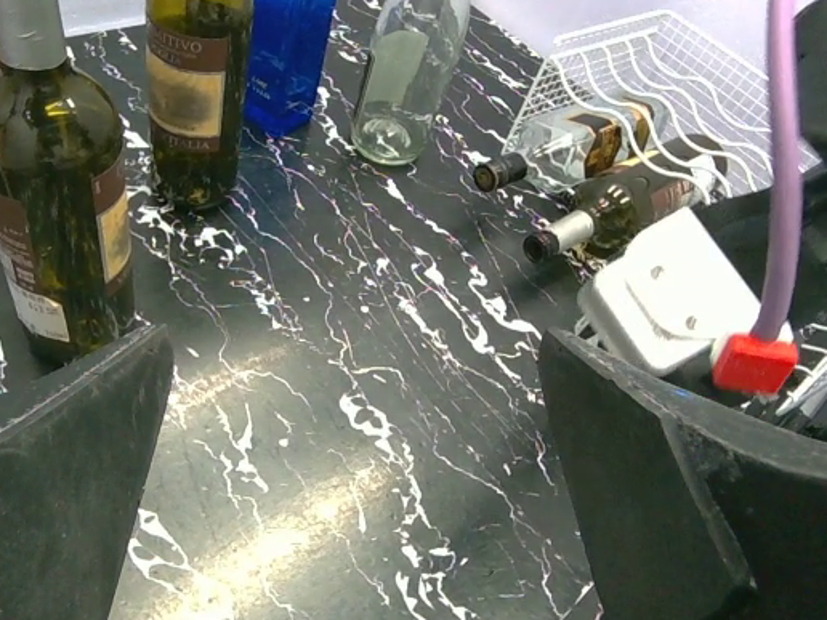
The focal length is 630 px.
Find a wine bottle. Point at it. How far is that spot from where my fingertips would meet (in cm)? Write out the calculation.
Where the fingertips would meet: at (355, 343), depth ≈ 14.9 cm
Wine bottle: at (423, 20), depth ≈ 54.2 cm
Forward = object depth - fingertip depth = 54.2 - 14.9 = 39.3 cm
Right of the fingertips ≈ 5.4 cm
Down from the fingertips ≈ -23.2 cm
Total distance = sqrt(forward^2 + right^2 + down^2) = sqrt(39.3^2 + 5.4^2 + (-23.2)^2) = 46.0 cm
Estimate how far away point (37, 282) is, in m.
0.359
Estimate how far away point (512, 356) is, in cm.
52.5
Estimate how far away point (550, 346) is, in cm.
14.4
